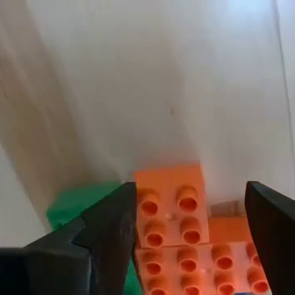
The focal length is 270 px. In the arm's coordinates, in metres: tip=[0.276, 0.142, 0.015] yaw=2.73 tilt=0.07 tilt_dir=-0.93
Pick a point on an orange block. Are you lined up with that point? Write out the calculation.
Orange block: at (170, 206)
Where the gripper would land: (188, 193)
Error right in the image ≈ -0.007 m
Error up in the image ≈ -0.005 m
Image right, in the arm's axes = (cos(yaw), sin(yaw)) = (cos(2.73), sin(2.73)) = (-0.916, 0.400)
Image up, in the arm's axes = (-sin(yaw), cos(yaw)) = (-0.400, -0.916)
Move = error right * image right + error up * image up = -0.007 * (-0.916, 0.400) + (-0.005) * (-0.400, -0.916) = (0.008, 0.002) m
Target = tip + move = (0.276, 0.142) + (0.008, 0.002) = (0.284, 0.144) m
Length of the move = sqrt(0.008^2 + 0.002^2) = 0.008 m
Lined up (within 0.02 m)? 0.008 < 0.02, so yes
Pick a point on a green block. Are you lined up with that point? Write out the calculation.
Green block: at (72, 202)
Where the gripper would land: (188, 193)
Error right in the image ≈ -0.053 m
Error up in the image ≈ -0.009 m
Image right, in the arm's axes = (cos(yaw), sin(yaw)) = (cos(2.73), sin(2.73)) = (-0.916, 0.400)
Image up, in the arm's axes = (-sin(yaw), cos(yaw)) = (-0.400, -0.916)
Move = error right * image right + error up * image up = -0.053 * (-0.916, 0.400) + (-0.009) * (-0.400, -0.916) = (0.052, -0.013) m
Target = tip + move = (0.276, 0.142) + (0.052, -0.013) = (0.328, 0.129) m
Length of the move = sqrt(0.052^2 + (-0.013)^2) = 0.054 m
Lined up (within 0.02 m)? 0.054 >= 0.02, so no
